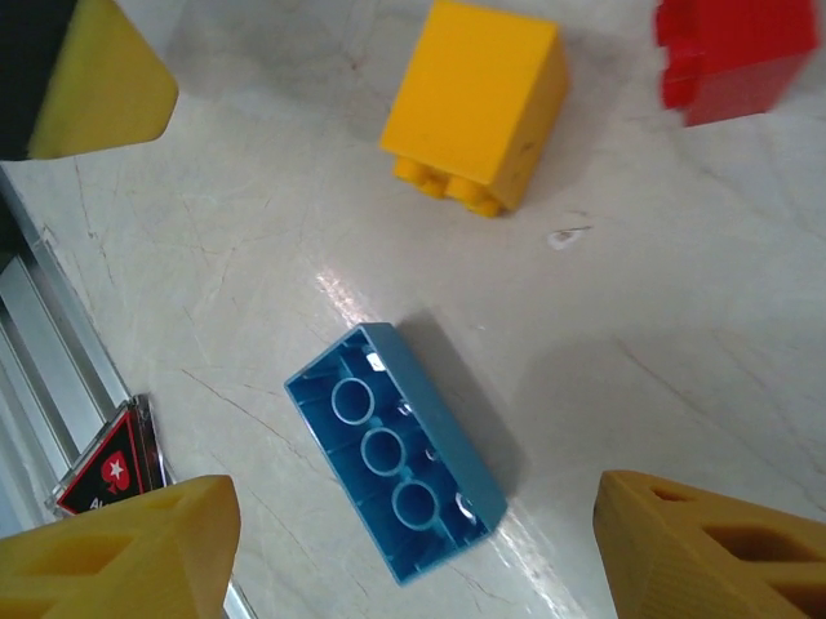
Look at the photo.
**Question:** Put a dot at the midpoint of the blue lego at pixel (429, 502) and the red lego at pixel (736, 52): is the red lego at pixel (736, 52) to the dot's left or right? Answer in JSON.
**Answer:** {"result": "right"}

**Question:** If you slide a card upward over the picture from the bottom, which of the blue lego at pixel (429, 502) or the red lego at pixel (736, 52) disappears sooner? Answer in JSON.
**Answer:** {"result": "the blue lego"}

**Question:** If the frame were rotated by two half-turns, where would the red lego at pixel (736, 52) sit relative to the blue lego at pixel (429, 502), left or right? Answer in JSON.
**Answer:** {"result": "right"}

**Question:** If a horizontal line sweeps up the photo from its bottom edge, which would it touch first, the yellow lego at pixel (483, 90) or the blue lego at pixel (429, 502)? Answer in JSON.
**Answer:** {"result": "the blue lego"}

